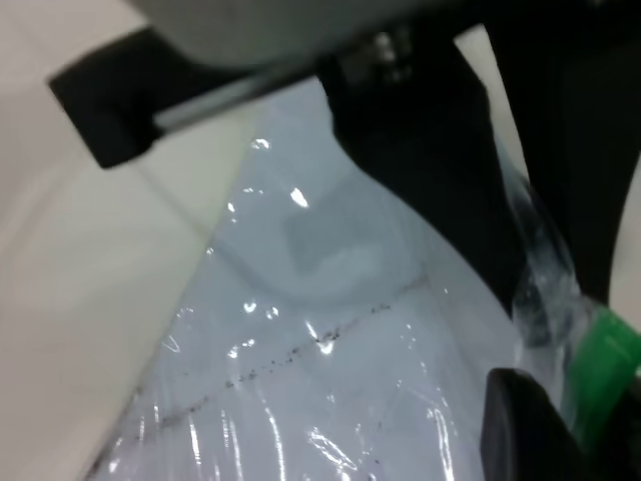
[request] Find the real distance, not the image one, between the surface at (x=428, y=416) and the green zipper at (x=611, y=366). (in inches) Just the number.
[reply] 6.0
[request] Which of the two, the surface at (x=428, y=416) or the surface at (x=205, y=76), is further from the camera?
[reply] surface at (x=428, y=416)
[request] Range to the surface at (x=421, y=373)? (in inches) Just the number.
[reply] 10.2
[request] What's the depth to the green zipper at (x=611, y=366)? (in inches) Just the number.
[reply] 4.4
